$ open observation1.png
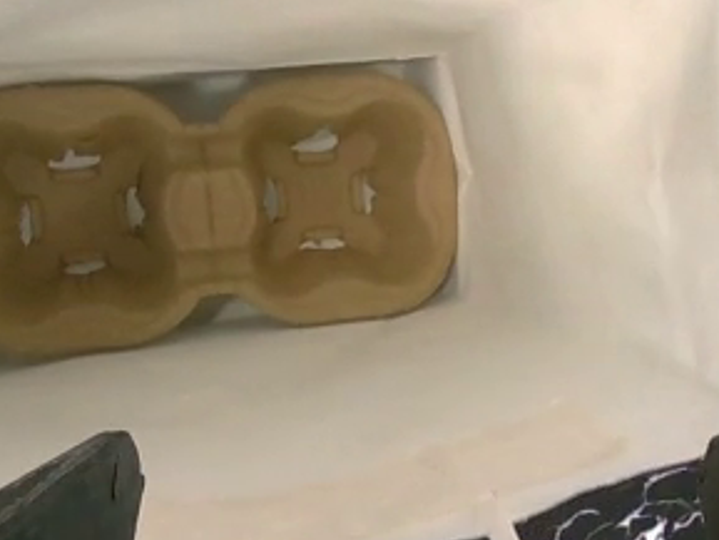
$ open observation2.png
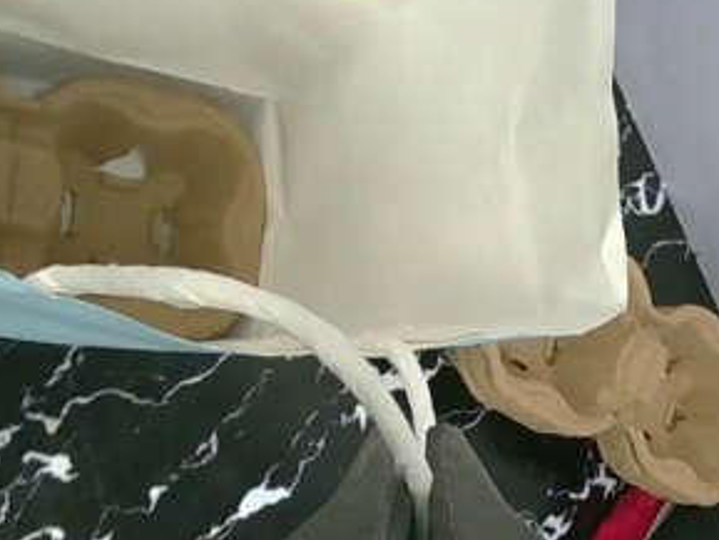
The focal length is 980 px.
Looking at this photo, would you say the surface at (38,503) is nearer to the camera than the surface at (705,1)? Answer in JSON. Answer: {"answer": true}
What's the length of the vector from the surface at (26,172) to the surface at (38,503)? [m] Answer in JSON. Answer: {"answer_m": 0.147}
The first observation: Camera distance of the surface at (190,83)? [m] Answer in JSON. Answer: {"answer_m": 0.414}
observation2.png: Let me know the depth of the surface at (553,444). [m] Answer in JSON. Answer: {"answer_m": 0.581}
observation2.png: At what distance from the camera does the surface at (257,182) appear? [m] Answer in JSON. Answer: {"answer_m": 0.422}
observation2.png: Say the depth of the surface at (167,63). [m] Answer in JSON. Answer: {"answer_m": 0.407}
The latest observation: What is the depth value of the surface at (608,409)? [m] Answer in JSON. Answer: {"answer_m": 0.513}
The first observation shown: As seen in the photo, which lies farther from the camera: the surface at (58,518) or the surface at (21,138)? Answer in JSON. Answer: {"answer": "surface at (21,138)"}
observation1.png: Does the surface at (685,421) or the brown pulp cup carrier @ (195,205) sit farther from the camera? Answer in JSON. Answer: {"answer": "brown pulp cup carrier @ (195,205)"}
